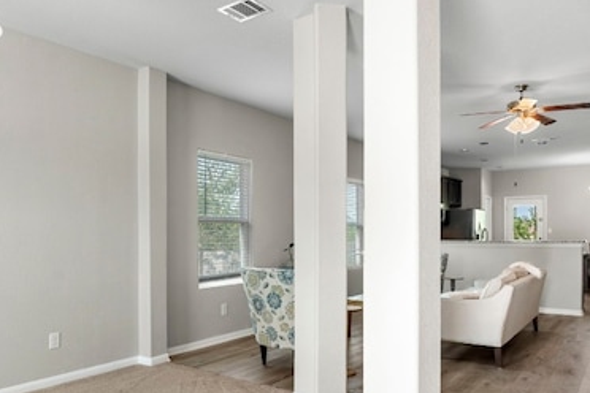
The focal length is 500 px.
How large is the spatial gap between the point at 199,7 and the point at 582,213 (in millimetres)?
9813

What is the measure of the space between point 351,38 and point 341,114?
83cm

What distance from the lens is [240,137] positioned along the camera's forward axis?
18.7 ft

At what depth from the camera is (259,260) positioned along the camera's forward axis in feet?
18.8

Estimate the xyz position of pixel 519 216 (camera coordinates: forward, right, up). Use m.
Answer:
(11.15, 5.06, -0.47)

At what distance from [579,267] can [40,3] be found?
693 centimetres

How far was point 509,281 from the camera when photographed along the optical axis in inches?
184

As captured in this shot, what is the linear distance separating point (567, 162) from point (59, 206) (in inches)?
373

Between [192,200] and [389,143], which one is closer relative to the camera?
[389,143]

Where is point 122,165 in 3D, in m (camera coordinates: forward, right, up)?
(4.42, -1.52, 0.26)

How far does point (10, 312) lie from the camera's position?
3547 millimetres

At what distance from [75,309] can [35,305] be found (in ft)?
1.07

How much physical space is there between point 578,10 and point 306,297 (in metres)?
2.61

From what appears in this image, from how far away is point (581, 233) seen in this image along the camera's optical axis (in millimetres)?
10343

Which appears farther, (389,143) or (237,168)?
(237,168)

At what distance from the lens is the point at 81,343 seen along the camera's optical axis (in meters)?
3.98

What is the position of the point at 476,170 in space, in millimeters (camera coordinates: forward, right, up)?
(10778, 3931, 541)

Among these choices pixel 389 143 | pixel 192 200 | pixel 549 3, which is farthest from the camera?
pixel 192 200

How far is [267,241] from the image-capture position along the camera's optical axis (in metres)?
5.87

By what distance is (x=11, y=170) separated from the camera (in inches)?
143

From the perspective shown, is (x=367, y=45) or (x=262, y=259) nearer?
(x=367, y=45)

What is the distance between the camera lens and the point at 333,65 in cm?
326

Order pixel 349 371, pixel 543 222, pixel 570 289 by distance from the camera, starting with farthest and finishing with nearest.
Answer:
1. pixel 543 222
2. pixel 570 289
3. pixel 349 371
